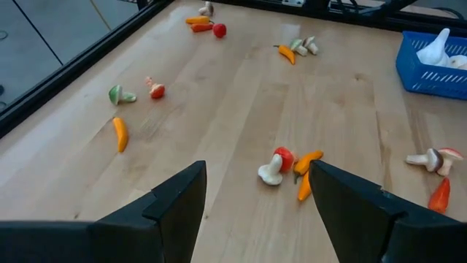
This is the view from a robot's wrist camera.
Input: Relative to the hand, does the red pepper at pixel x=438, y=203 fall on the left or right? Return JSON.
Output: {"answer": "right"}
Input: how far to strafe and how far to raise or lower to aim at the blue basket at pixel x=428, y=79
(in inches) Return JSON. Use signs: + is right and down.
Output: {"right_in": 11.7, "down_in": -0.4}
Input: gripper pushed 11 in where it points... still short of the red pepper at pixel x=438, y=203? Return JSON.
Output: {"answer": false}
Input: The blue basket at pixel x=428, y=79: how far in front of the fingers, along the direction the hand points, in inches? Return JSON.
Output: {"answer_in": 11.2}
